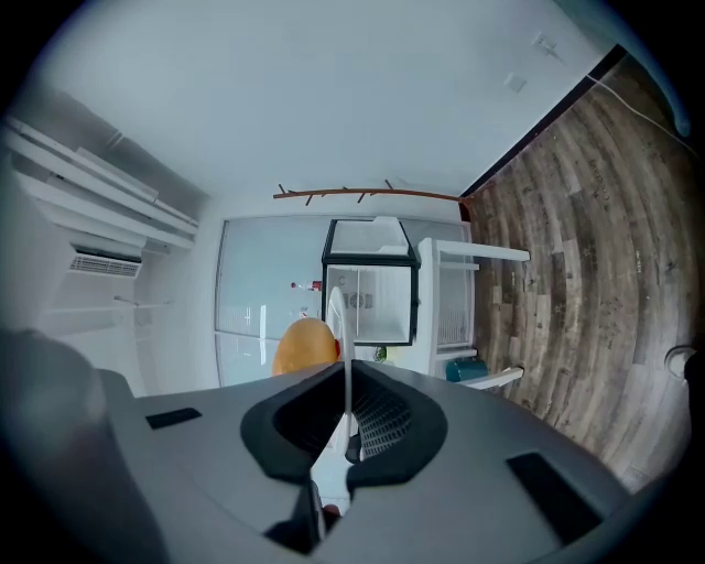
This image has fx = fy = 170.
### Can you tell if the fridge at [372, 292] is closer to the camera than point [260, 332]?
yes

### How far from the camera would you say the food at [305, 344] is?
Measured from the camera, the food at [305, 344] is 13.0 centimetres away.

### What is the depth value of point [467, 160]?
Looking through the camera, point [467, 160] is about 87.9 centimetres away.

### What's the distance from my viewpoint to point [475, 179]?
The depth of point [475, 179] is 104.8 centimetres.

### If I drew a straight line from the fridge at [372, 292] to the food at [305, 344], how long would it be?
The fridge at [372, 292] and the food at [305, 344] sit about 87.8 centimetres from each other.

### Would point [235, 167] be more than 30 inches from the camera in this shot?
yes

